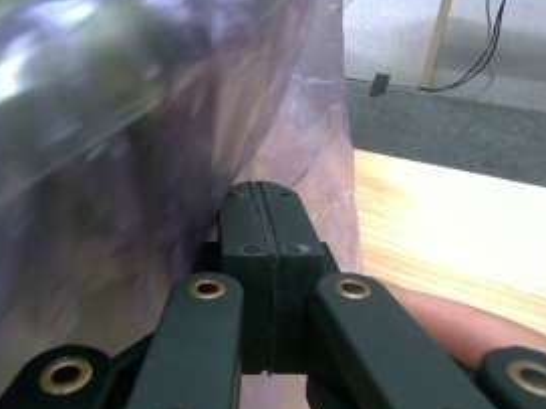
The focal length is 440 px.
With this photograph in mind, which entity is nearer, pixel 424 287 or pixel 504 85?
pixel 424 287

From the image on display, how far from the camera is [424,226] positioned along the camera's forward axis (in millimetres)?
279

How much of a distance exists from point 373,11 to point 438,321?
2.07 metres

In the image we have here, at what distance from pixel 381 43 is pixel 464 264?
1643 millimetres

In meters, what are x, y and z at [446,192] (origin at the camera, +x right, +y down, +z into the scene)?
(0.111, -0.008, 0.299)

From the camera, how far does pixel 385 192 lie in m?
0.30

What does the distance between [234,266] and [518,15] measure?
2.11 m

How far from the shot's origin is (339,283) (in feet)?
0.25

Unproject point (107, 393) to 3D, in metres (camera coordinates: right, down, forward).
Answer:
(-0.021, 0.024, 0.054)

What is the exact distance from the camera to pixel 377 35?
177.5 centimetres

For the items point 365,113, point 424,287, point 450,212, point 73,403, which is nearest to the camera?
point 73,403

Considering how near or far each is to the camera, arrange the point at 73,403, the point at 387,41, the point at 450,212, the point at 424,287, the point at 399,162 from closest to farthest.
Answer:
the point at 73,403 < the point at 424,287 < the point at 450,212 < the point at 399,162 < the point at 387,41

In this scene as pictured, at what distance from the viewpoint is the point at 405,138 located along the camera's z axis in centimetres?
132.7

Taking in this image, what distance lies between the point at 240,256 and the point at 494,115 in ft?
4.85

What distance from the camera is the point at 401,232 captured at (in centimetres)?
27.7

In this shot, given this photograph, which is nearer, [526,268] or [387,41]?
[526,268]

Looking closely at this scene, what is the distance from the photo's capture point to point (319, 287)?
0.07 metres

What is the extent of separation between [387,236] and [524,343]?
0.678 ft

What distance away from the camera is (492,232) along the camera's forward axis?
0.28 metres

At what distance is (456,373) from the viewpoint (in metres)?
0.06

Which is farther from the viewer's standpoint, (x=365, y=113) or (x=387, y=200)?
(x=365, y=113)

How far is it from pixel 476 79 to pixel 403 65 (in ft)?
0.78

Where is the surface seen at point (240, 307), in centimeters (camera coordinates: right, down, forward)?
(-0.5, 1.6, 6.8)
